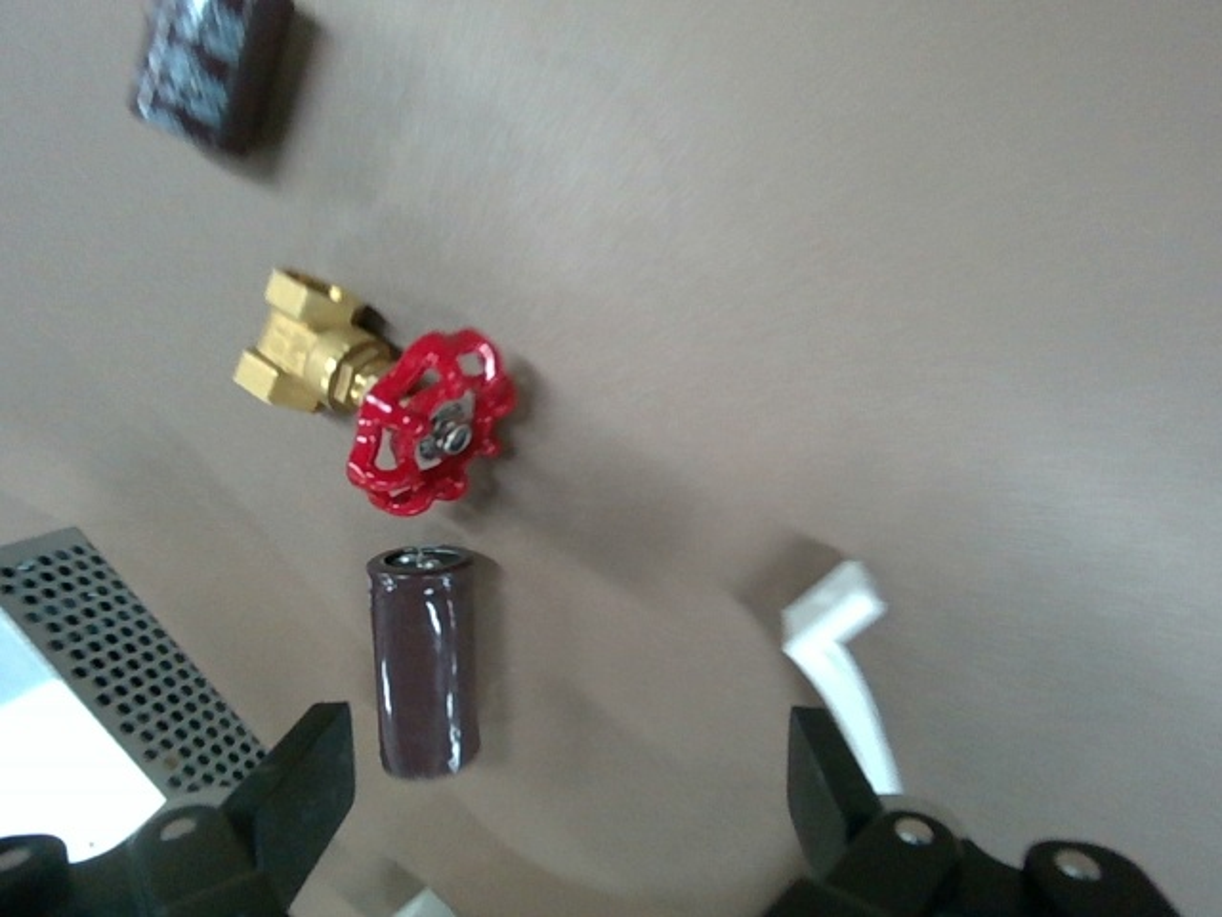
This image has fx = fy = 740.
The segment joining the red-handled brass valve near (434, 425) and the dark brown capacitor near (426, 661) has a length of 71 mm.
Measured along its longest side, the dark brown capacitor is about 66 mm.
The dark brown capacitor is approximately 28 mm in width.
